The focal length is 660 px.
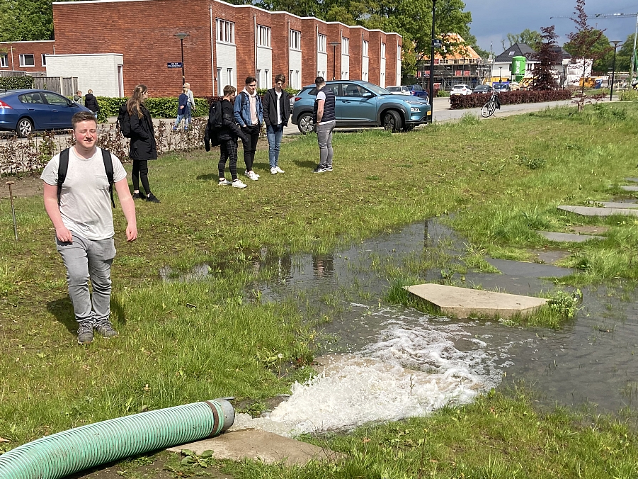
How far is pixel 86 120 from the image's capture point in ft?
15.3

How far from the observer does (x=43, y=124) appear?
22.4 metres

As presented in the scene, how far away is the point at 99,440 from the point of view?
319cm

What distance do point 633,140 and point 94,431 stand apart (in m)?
18.4

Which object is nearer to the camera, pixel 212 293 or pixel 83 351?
pixel 83 351

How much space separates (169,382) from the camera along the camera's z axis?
13.5 feet

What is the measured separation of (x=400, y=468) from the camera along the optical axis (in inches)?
127

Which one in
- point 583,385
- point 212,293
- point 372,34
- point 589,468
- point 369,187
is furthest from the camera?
point 372,34

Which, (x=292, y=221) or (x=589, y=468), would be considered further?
(x=292, y=221)

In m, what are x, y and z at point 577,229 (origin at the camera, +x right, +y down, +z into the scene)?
(3.31, -0.12, 8.72)

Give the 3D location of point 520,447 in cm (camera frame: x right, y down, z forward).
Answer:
(103, 107, 349)

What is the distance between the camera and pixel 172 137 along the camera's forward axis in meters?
18.0

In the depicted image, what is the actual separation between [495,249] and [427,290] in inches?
81.9

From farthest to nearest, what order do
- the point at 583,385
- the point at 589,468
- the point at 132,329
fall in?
the point at 132,329
the point at 583,385
the point at 589,468

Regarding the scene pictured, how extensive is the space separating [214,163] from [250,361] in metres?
10.8

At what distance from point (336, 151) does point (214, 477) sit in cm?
1356

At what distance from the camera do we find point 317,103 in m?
12.9

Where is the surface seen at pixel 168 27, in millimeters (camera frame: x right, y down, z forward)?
(-9649, -13529, 41454)

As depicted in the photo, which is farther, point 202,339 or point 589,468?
point 202,339

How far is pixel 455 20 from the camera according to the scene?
255ft

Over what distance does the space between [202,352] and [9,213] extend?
601cm

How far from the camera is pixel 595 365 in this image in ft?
15.1

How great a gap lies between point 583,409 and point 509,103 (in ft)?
143
